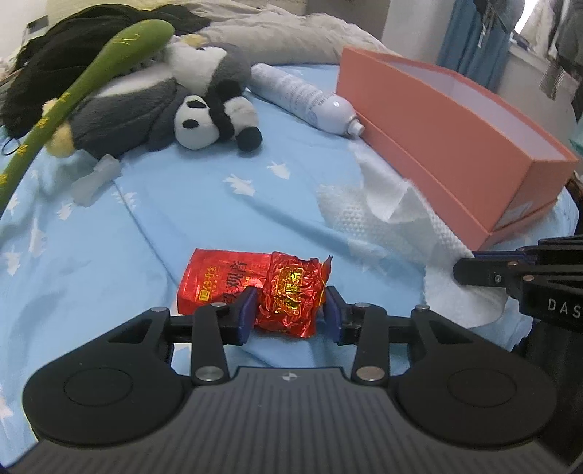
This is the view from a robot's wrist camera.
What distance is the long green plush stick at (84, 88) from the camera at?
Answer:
206 millimetres
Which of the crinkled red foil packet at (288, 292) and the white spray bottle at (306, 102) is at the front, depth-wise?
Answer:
the crinkled red foil packet
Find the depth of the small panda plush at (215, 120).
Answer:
283 millimetres
